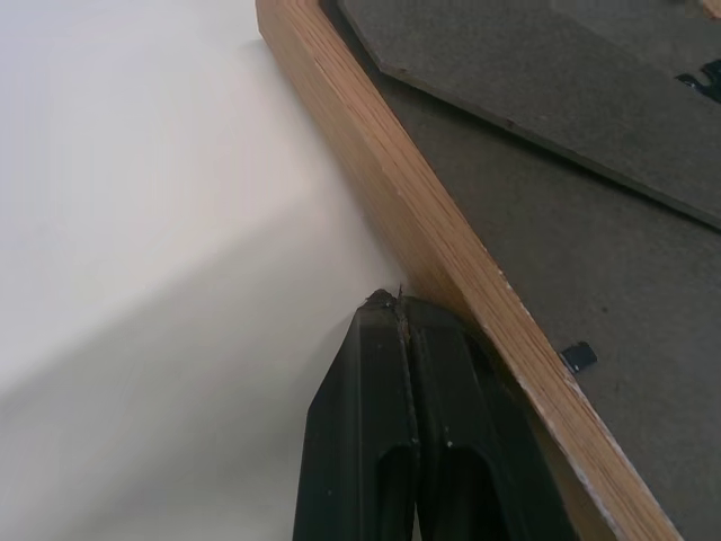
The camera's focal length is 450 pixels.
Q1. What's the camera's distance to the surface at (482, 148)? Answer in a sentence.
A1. The estimated depth of the surface at (482, 148) from the camera is 107 millimetres.

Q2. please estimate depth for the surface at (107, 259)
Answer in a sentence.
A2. The distance between the lens and the surface at (107, 259) is 99 millimetres.

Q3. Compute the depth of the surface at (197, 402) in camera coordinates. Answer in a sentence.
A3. In this image, the depth of the surface at (197, 402) is roughly 91 millimetres.

